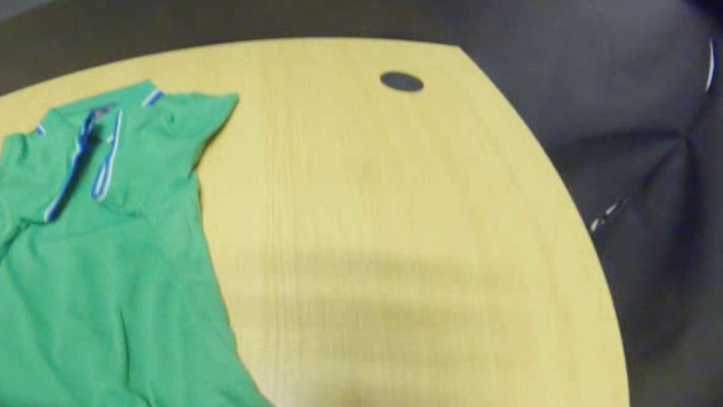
which nearer the spot at pixel (368, 394) or the spot at pixel (541, 221) - the spot at pixel (368, 394)
direct distance the spot at pixel (368, 394)–the spot at pixel (541, 221) - 24 centimetres
the spot at pixel (177, 146) camera range - 35 centimetres
the spot at pixel (153, 57) depth estimate - 52 centimetres
Distance (the spot at pixel (153, 57), the spot at pixel (189, 304)) - 48 centimetres
the spot at pixel (189, 304) depth (from camera) - 24 centimetres
